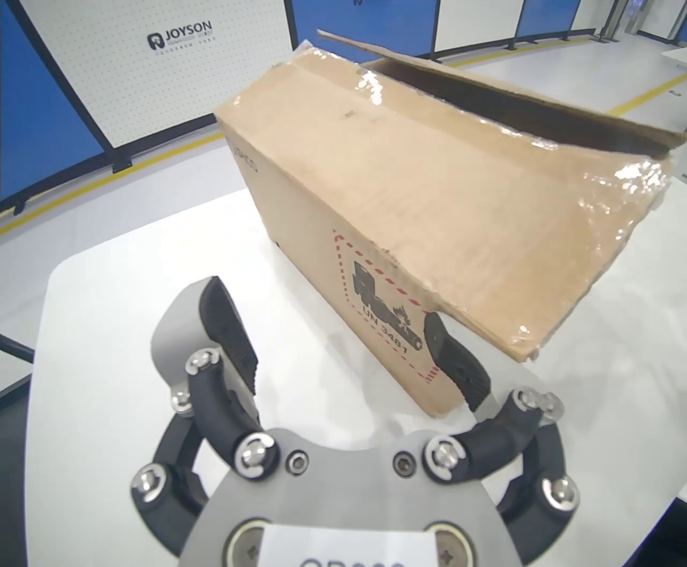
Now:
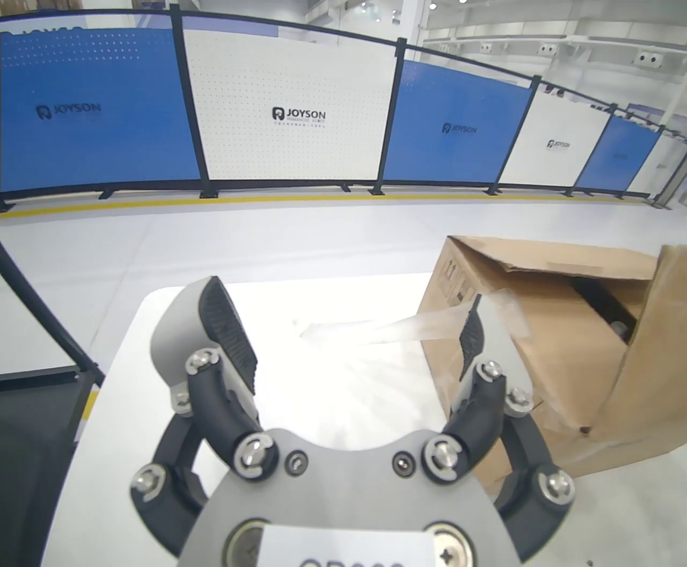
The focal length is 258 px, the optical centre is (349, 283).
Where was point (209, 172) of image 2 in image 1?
[109, 140]
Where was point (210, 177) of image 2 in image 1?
[114, 145]
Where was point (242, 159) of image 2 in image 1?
[140, 111]
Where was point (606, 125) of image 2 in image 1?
out of view
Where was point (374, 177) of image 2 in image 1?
hidden
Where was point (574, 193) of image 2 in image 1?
[517, 45]
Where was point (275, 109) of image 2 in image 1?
[150, 38]
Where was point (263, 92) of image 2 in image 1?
[129, 22]
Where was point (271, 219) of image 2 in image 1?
[200, 170]
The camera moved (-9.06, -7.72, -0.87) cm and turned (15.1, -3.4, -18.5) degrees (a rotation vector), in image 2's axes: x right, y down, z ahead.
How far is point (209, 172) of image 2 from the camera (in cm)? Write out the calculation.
Same point in image 1: (109, 140)
Lens distortion: too large to triangulate
Estimated depth ≈ 194.7 cm
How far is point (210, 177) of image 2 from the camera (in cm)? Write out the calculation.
Same point in image 1: (114, 145)
Lens distortion: too large to triangulate
Estimated depth ≈ 197.1 cm
